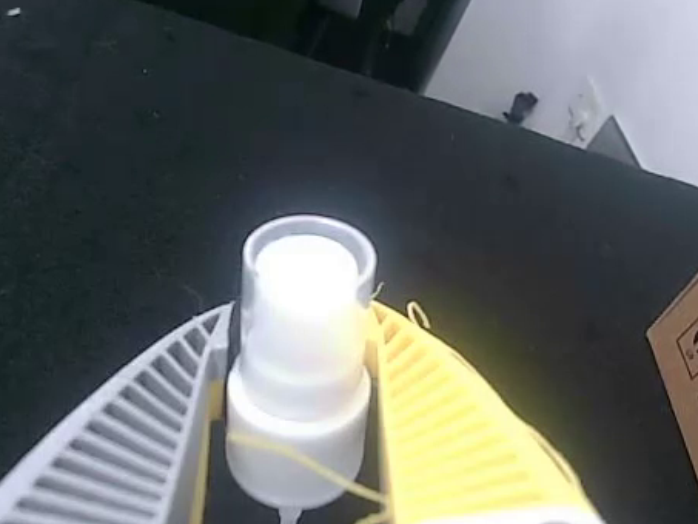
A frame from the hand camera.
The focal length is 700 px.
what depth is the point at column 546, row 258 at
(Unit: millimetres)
The camera is 357 mm from the point at column 546, row 258.

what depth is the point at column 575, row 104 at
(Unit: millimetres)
The camera is 1521 mm from the point at column 575, row 104.

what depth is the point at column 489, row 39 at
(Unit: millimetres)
The camera is 1605 mm from the point at column 489, row 39.

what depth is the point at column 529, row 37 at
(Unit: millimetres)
The camera is 1560 mm from the point at column 529, row 37.

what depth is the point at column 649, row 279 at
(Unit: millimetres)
The camera is 374 mm from the point at column 649, row 279.

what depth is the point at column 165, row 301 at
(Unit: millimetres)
The camera is 256 mm from the point at column 165, row 301.

